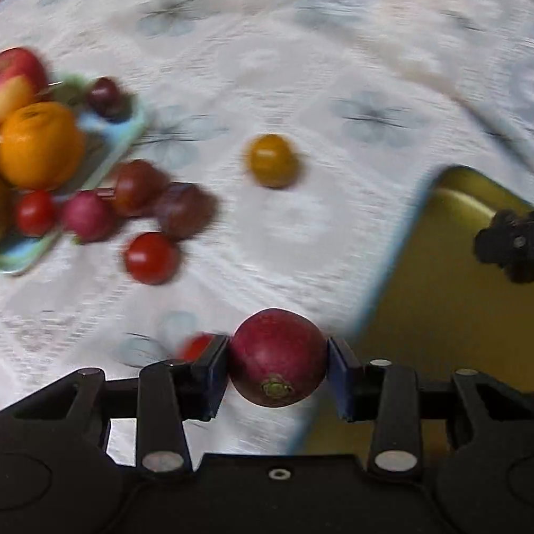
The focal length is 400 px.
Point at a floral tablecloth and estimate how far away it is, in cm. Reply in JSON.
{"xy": [288, 45], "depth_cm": 36.4}
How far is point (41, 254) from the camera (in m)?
0.24
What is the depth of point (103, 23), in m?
0.33
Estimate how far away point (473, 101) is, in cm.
34.7
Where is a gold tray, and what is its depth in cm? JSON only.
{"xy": [479, 289], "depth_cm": 26.8}
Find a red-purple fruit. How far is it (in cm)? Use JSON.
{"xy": [277, 364], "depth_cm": 12.7}
